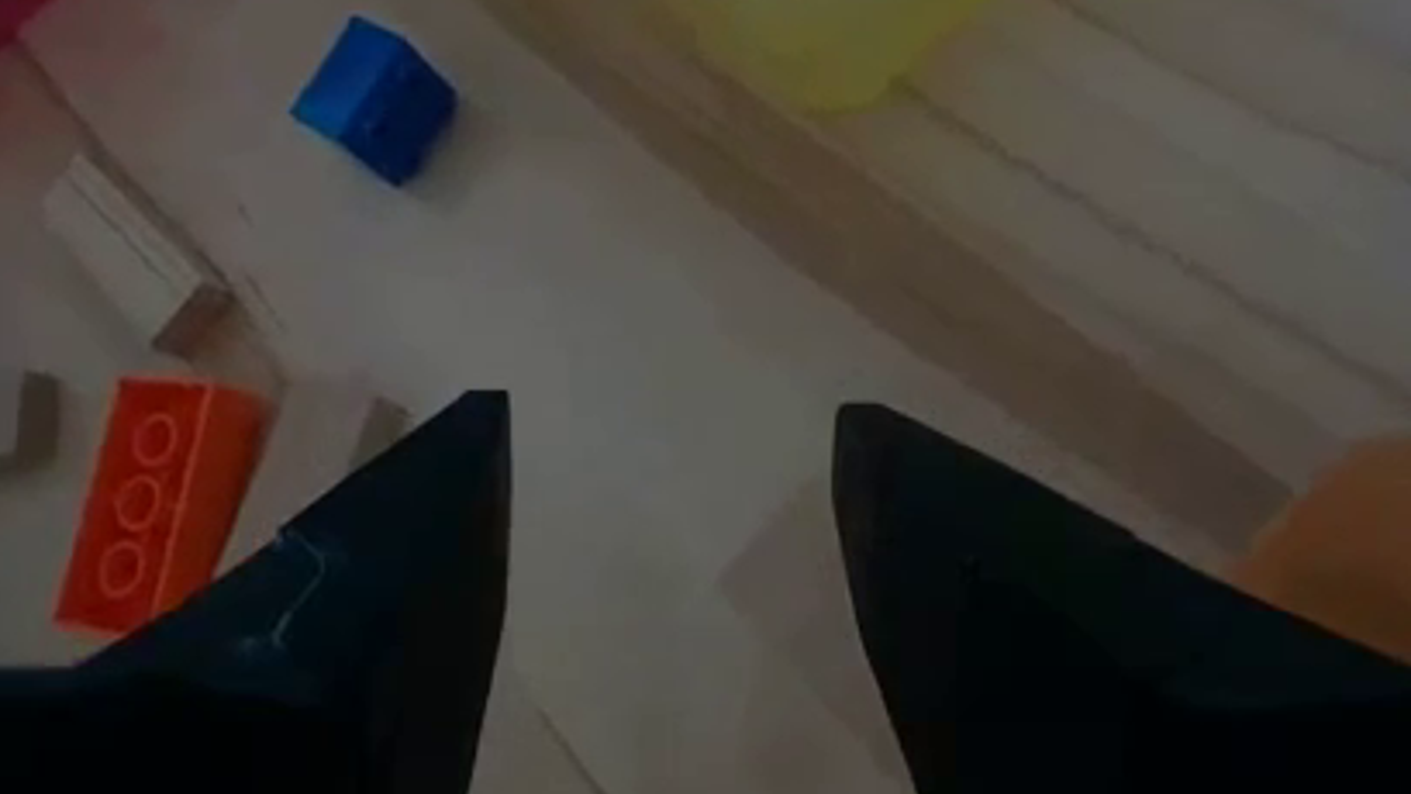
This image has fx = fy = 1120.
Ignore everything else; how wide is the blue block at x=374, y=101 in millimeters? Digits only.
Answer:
36
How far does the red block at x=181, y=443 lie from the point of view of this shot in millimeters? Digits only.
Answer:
281
